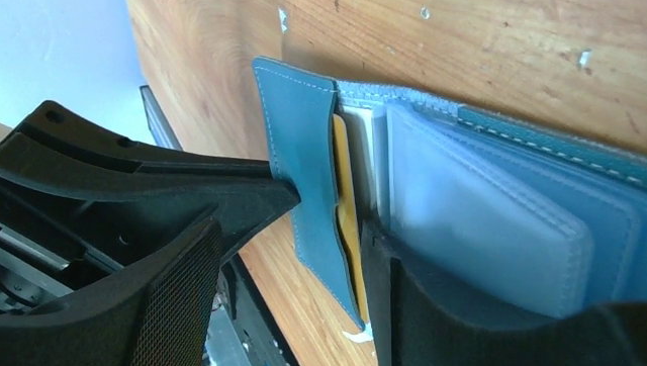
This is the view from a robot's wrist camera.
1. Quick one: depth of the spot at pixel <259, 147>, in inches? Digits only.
9.1
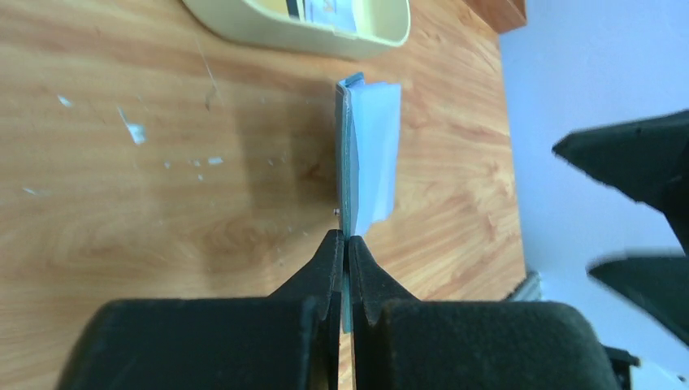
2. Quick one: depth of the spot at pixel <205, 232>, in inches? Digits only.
7.5
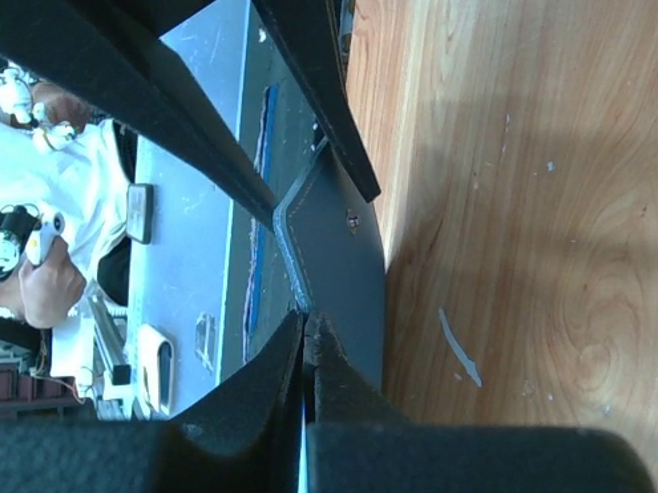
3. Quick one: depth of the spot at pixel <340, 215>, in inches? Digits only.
7.2
